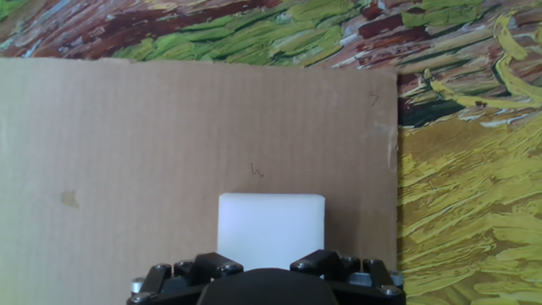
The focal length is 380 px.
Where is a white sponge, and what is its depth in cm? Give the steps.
Position in the image: (269, 223)
Opposite edges: (218, 231), (323, 232)
Apparent size = √((323 - 218)² + (232 - 231)²) = 105 px
True size ≈ 6.9 cm
Distance from the camera = focal length · true size / apparent size = 380 · 6.9 / 105 = 25.0 cm
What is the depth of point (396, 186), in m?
0.283
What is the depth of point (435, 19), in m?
0.296
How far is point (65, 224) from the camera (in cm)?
28.0
